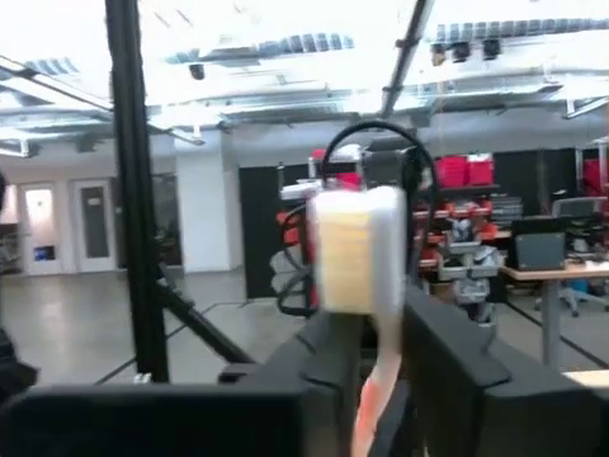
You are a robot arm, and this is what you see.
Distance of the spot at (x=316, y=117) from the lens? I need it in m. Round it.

Looks like 4.84 m.

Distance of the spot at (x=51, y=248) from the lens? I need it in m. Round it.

Looks like 5.14 m.

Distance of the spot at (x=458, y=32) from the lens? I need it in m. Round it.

Looks like 3.71 m.

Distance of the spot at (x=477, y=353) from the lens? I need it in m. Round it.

Looks like 0.07 m.

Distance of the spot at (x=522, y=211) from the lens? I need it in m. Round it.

Looks like 4.58 m.

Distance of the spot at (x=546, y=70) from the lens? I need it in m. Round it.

Looks like 4.13 m.

